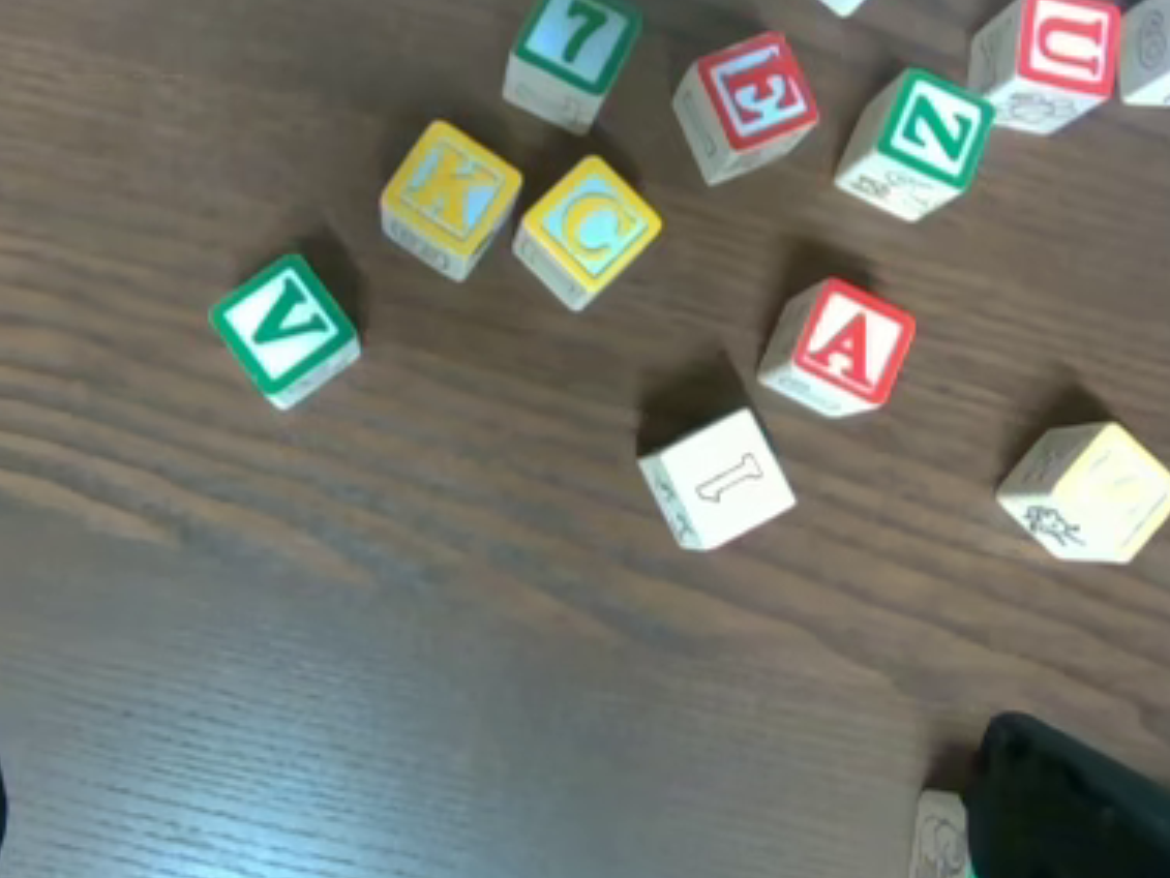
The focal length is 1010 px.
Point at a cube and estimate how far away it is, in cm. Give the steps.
Pixel: (836, 349)
Endpoints: (808, 409), (866, 292)
Apparent size = √((866 - 808)² + (409 - 292)²) = 131 px
Real size ≈ 3.8 cm
Distance from the camera = focal length · real size / apparent size = 1010 · 3.8 / 131 = 29.3 cm
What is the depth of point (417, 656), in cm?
29.7
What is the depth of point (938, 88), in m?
0.294
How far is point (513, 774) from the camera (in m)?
0.295
